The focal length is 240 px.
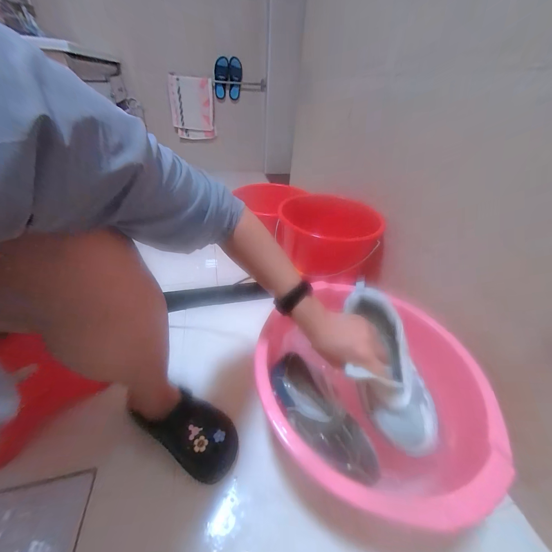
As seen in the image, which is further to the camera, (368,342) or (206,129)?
(206,129)

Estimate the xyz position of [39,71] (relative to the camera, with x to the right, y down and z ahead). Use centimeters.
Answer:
(-11.7, -10.1, 11.7)

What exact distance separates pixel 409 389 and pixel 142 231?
37.7 centimetres

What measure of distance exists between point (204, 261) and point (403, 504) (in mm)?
819

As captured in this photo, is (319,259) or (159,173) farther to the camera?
(319,259)

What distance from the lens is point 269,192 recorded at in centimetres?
89.9

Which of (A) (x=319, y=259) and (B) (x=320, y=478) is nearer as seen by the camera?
(B) (x=320, y=478)

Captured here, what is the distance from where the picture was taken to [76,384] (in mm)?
457

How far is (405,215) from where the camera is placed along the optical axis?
69.4 centimetres

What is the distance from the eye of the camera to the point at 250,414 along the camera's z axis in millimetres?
520

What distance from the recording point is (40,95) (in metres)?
0.113

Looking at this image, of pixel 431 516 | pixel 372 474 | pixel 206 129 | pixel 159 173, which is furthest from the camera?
pixel 206 129

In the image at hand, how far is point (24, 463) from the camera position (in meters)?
0.419

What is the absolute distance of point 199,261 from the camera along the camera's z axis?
0.900m

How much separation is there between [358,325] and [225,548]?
40.2 centimetres

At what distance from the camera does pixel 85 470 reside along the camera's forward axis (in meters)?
0.418

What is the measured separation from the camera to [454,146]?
0.536 m

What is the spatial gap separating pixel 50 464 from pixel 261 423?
38.3 centimetres

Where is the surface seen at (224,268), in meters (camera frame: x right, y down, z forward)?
(-0.199, -0.031, 0.911)

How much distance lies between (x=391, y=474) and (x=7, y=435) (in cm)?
66.7

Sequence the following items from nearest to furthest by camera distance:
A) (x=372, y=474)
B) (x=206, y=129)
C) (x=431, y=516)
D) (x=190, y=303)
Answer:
(x=431, y=516) < (x=372, y=474) < (x=190, y=303) < (x=206, y=129)

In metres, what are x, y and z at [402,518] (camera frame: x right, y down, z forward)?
(0.144, 0.275, 0.269)

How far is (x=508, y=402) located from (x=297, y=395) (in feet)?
1.182
